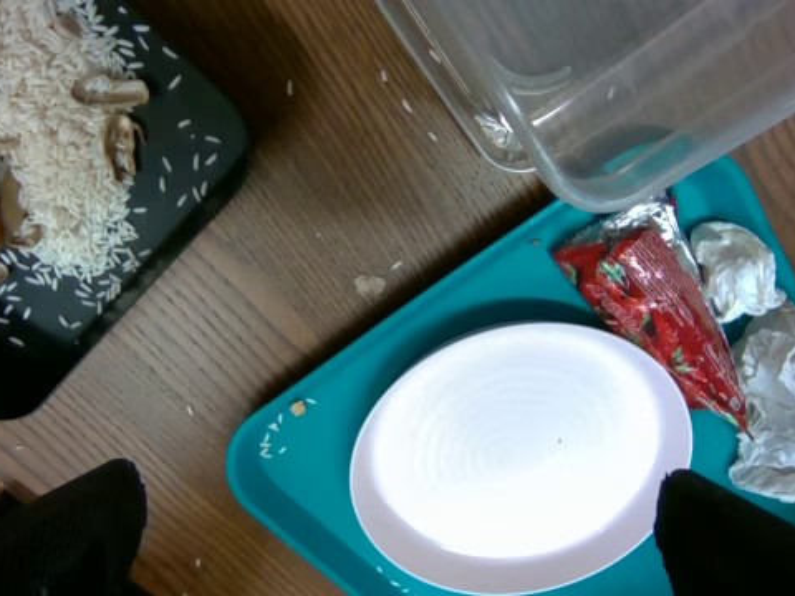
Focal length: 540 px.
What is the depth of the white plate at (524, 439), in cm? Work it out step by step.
Actual size ≈ 18.5 cm
Edge pixels: (353, 458), (689, 458)
Size in pixels = 689 - 353 = 336 px
Distance = focal length * actual size / size in pixels = 540 * 18.5 / 336 = 29.7 cm
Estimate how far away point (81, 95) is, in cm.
21.8
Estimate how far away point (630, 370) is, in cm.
27.8
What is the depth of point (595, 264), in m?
0.244
